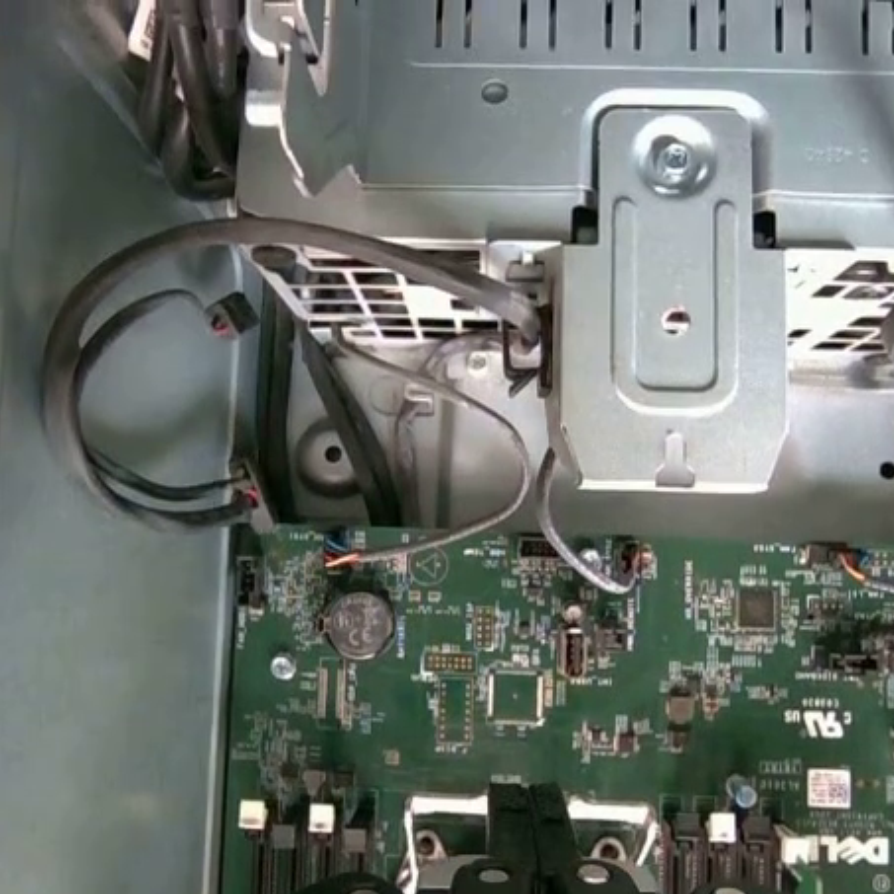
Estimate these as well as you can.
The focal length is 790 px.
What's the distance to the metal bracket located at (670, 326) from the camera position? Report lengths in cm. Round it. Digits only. 17
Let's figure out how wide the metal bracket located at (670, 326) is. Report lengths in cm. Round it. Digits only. 5
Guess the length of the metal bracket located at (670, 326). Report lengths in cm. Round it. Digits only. 8
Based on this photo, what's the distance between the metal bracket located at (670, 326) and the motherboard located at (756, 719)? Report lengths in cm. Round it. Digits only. 14
